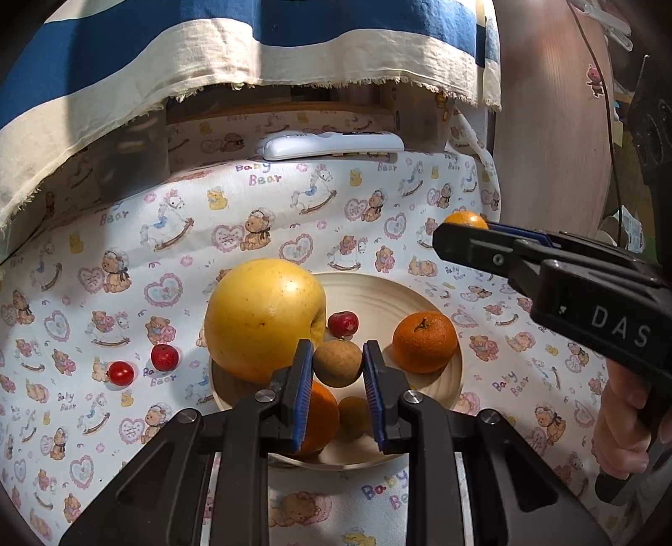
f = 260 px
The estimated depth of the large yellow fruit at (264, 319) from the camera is 13.7 centimeters.
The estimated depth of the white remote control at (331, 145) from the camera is 21.5 centimeters.
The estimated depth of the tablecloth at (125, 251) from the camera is 15.5 centimeters.
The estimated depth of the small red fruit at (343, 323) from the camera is 21.1 centimeters.
